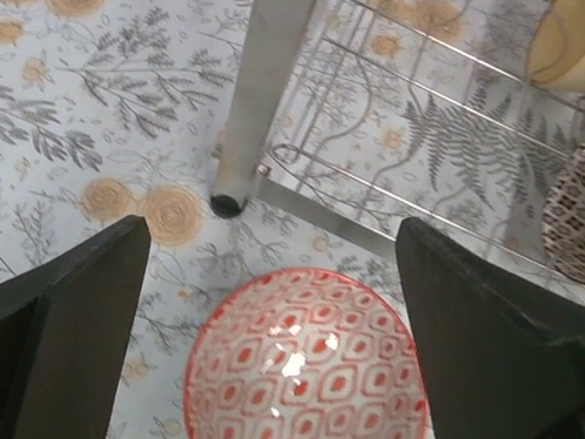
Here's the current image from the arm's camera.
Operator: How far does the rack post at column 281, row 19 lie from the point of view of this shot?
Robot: 179 mm.
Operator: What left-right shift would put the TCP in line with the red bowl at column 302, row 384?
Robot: 14 mm to the right.
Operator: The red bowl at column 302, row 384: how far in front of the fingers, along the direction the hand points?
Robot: 15 mm.
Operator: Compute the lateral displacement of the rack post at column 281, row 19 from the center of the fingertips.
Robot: 3 mm to the right.
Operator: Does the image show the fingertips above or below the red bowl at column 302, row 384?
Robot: Above.
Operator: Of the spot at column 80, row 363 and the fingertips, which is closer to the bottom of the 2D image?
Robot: The spot at column 80, row 363.
